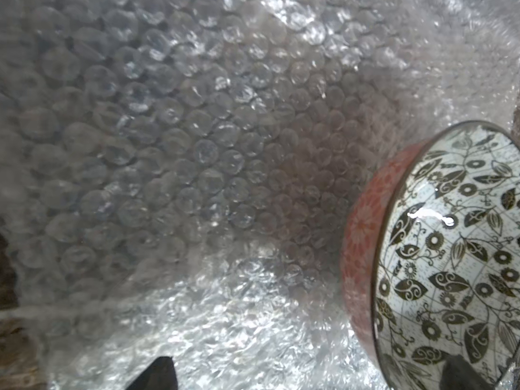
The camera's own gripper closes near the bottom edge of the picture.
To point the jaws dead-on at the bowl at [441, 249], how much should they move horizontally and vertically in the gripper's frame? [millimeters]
Move 79 mm right and 25 mm down.
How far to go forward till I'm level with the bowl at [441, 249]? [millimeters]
Something like 92 mm.
